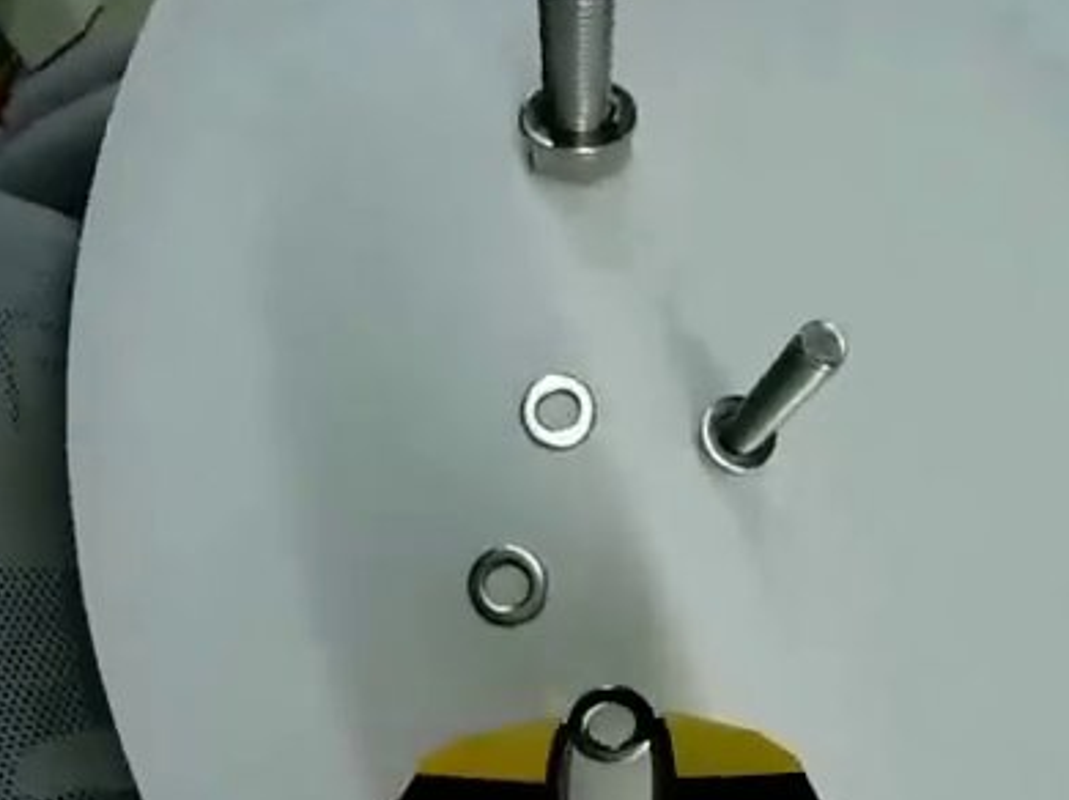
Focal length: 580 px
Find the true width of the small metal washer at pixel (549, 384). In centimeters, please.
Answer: 1.8 centimetres wide.
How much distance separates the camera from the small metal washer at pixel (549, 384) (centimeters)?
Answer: It's 14.7 centimetres away.
